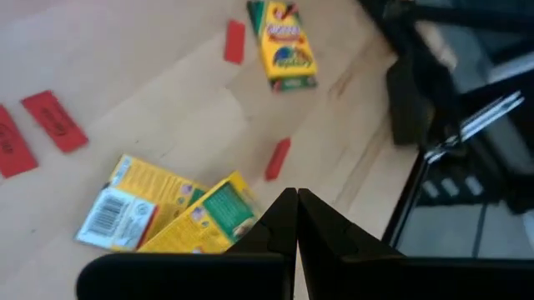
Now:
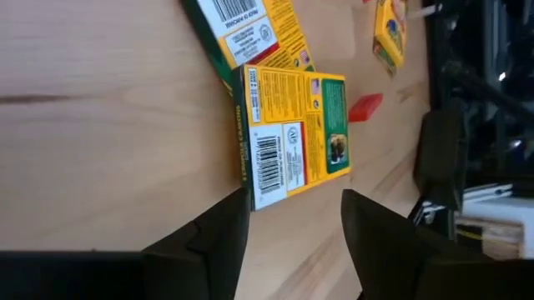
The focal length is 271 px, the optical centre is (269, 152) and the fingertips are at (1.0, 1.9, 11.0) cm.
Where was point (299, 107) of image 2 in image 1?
[189, 240]
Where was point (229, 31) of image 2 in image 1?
[114, 237]
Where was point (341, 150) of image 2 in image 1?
[251, 230]
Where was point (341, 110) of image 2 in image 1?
[236, 204]
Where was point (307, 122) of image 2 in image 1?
[203, 242]
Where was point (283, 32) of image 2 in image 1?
[157, 193]
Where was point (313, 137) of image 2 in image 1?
[213, 247]
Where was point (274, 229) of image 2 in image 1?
out of view
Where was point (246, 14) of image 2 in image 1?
[121, 214]
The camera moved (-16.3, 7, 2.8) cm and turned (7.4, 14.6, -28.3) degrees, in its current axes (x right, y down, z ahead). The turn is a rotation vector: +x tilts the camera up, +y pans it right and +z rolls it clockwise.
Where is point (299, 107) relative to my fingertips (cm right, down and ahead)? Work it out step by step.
Match in image 1: (189, 240)
Lens distortion: small
Without the rotation = (189, 240) rotated by (-7.4, -14.6, 28.3) degrees = (53, 217)
Parallax in x = 53 - 299 = -246 px
Pixels from centre = 53 - 269 = -216 px
Depth = (focal length · move right - pixels from centre · move ahead) / parallax = (271 · (-16.3) - (-216) · 2.8) / (-246) = (-4417.3 - (-604.8)) / (-246) = -3812.5 / (-246) = 15.5 cm
Right of the camera = (x - centre x) · depth / focal length = (299 - 269) · 15.5 / 271 = 1.7 cm
Down from the camera = (y - centre y) · depth / focal length = (107 - 152) · 15.5 / 271 = -2.6 cm
From the fingertips = (right, down, depth) - fingertips = (1.7, -2.6, 15.5) - (1.0, 1.9, 11.0) = (0.7, -4.5, 4.5) cm
Between the fingers? no
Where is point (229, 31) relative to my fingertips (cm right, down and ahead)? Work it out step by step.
Match in image 1: (114, 237)
Lens distortion: small
Without the rotation = (114, 237) rotated by (-7.4, -14.6, 28.3) degrees = (-43, 172)
Parallax in x = -43 - 229 = -272 px
Pixels from centre = -43 - 269 = -312 px
Depth = (focal length · move right - pixels from centre · move ahead) / parallax = (271 · (-16.3) - (-312) · 2.8) / (-272) = (-4417.3 - (-873.6)) / (-272) = -3543.7 / (-272) = 13.0 cm
Right of the camera = (x - centre x) · depth / focal length = (229 - 269) · 13.0 / 271 = -1.9 cm
Down from the camera = (y - centre y) · depth / focal length = (31 - 152) · 13.0 / 271 = -5.8 cm
From the fingertips = (right, down, depth) - fingertips = (-1.9, -5.8, 13.0) - (1.0, 1.9, 11.0) = (-2.9, -7.7, 2.0) cm
Between the fingers? no
